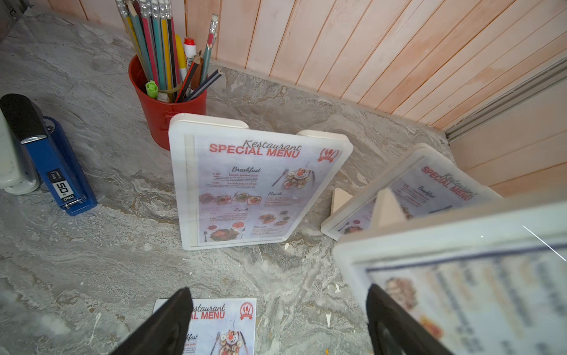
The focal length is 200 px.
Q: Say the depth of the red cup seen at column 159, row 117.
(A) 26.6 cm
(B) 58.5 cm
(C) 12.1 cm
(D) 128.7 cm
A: (A) 26.6 cm
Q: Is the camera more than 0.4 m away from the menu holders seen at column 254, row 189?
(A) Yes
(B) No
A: (B) No
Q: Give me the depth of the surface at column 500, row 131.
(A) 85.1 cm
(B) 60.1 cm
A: (B) 60.1 cm
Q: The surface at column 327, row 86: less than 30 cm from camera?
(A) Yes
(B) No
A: (B) No
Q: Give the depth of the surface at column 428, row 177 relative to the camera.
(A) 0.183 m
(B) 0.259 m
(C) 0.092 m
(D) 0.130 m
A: (B) 0.259 m
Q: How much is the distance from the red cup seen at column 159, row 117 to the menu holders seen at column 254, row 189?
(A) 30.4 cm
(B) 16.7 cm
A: (B) 16.7 cm
